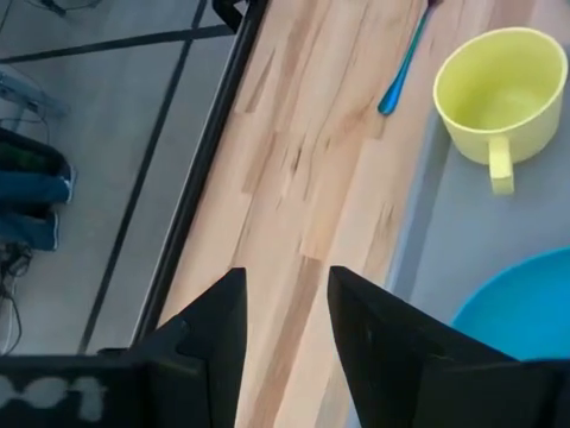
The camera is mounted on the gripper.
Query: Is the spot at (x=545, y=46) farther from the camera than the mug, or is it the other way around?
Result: The mug.
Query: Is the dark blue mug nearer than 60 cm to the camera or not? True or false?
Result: I can't find the dark blue mug in this picture.
